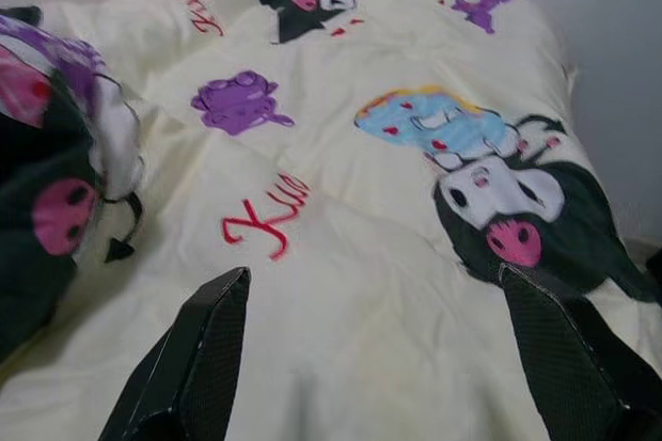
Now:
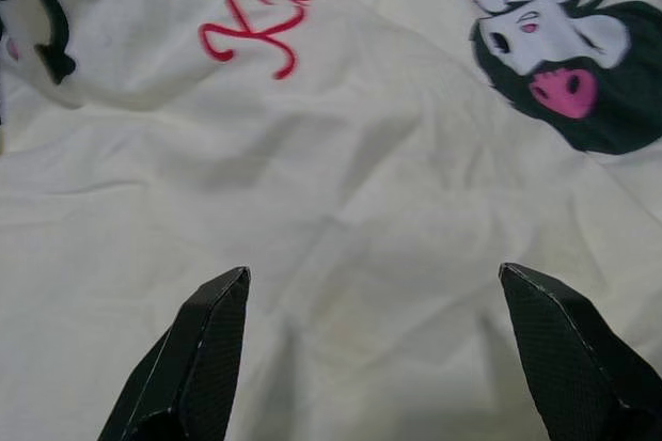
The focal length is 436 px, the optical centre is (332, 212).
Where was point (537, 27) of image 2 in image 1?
[488, 181]
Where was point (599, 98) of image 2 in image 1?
[545, 250]
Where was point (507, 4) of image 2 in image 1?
[461, 161]
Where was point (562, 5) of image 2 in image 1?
[506, 160]
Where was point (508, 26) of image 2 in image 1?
[464, 181]
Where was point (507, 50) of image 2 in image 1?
[465, 205]
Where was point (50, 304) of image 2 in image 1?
out of view
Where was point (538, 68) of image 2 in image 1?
[492, 220]
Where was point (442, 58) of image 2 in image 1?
[408, 234]
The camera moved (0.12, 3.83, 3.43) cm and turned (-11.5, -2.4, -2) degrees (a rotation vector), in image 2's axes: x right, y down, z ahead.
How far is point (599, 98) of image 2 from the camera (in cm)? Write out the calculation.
In image 1: (545, 250)
Lens distortion: small
Corrected for the turn = (545, 250) rotated by (11.5, 2.4, 2) degrees = (568, 170)
Parallax in y = 170 − 98 = 72 px
Pixels from centre = 170 − 212 = -42 px
Depth = (focal length × move down − pixels from centre × move ahead) ÷ parallax = (436 × 3.83 − (-42) × 3.43) ÷ 72 = (1669.88 − (-144.06)) ÷ 72 = 1813.94 ÷ 72 = 25.2 cm
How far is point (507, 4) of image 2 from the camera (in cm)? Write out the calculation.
In image 1: (461, 161)
Lens distortion: small
Corrected for the turn = (461, 161) rotated by (11.5, 2.4, 2) degrees = (491, 73)
Parallax in y = 73 − 4 = 69 px
Pixels from centre = 73 − 212 = -139 px
Depth = (focal length × move down − pixels from centre × move ahead) ÷ parallax = (436 × 3.83 − (-139) × 3.43) ÷ 69 = (1669.88 − (-476.77)) ÷ 69 = 2146.65 ÷ 69 = 31.1 cm
